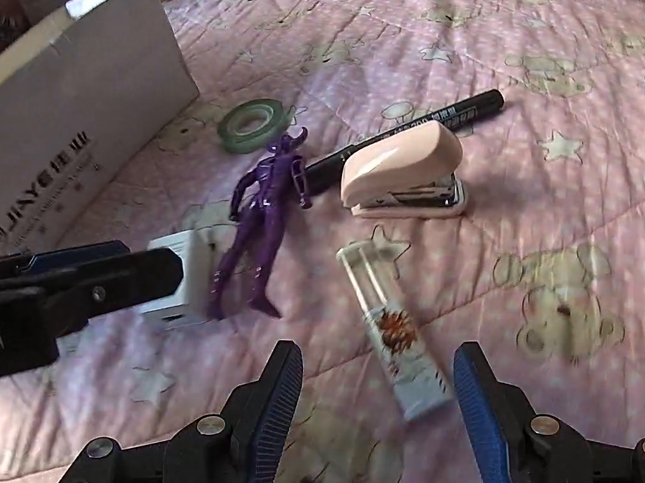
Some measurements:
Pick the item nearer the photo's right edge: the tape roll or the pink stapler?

the pink stapler

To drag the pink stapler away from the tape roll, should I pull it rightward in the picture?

yes

